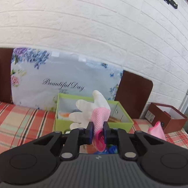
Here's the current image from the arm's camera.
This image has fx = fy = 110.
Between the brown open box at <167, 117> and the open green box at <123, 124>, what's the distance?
29.2cm.
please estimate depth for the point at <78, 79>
42.8cm.
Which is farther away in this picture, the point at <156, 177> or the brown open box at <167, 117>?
The brown open box at <167, 117>.
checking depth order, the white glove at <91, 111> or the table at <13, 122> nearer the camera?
The white glove.
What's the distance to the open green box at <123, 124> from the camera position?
35.4cm.
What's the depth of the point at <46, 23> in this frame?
32.6cm.
